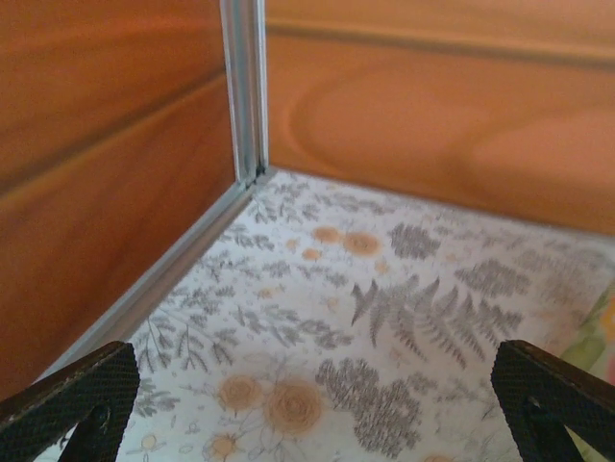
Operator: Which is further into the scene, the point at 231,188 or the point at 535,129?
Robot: the point at 231,188
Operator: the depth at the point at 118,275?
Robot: 382 millimeters
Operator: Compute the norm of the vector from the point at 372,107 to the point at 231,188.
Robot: 234 millimeters
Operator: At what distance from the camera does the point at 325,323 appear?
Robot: 326 millimeters
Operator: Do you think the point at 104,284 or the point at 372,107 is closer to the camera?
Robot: the point at 104,284
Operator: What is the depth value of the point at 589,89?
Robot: 395 millimeters
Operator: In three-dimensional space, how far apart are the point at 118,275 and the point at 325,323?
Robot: 219 millimeters
